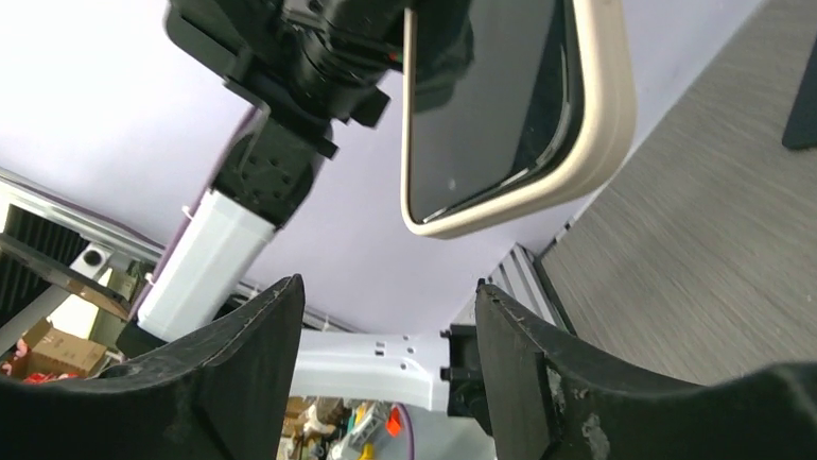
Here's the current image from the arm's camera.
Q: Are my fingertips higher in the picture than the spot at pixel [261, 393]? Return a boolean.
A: True
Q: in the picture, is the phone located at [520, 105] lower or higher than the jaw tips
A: Higher
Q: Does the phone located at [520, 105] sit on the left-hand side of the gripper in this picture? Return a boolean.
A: False
